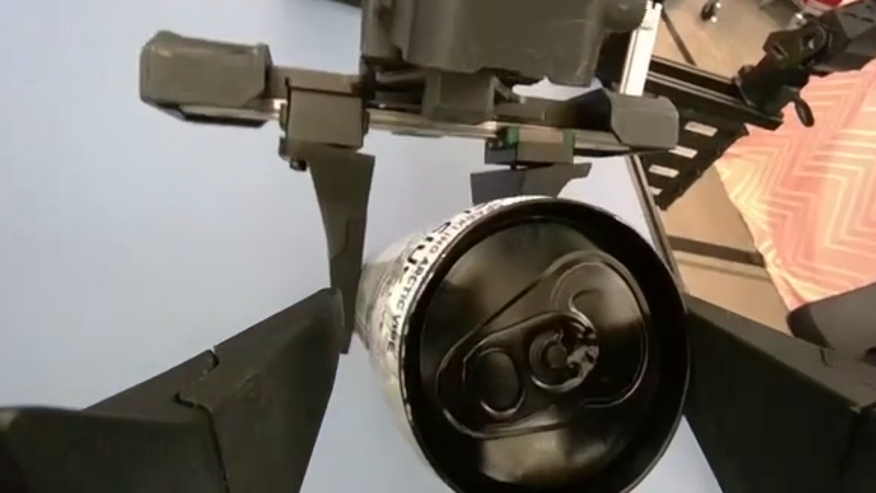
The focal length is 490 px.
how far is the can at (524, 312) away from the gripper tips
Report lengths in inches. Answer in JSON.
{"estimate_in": 0.5}

